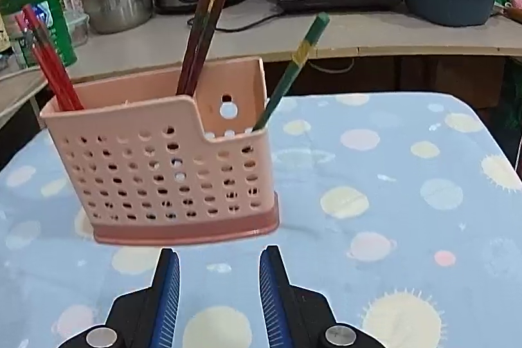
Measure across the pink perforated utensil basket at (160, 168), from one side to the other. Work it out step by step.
Real size: about 15.8 cm
Edge pixels: (148, 71), (175, 243)
Size in pixels = sqrt((175 - 148)^2 + (243 - 71)^2) = 174 px
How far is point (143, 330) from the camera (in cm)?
8.2
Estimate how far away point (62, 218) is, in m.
0.425
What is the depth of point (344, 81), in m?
0.745
